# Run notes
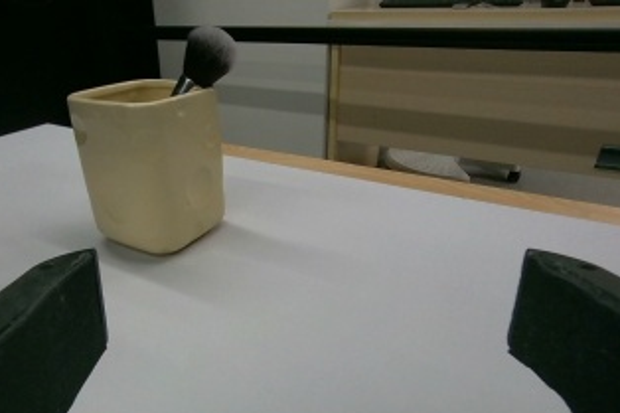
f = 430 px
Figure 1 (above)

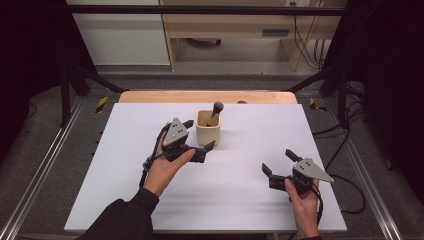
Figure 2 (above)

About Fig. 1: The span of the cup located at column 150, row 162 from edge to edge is 3.9 inches.
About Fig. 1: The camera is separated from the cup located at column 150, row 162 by 10.6 inches.
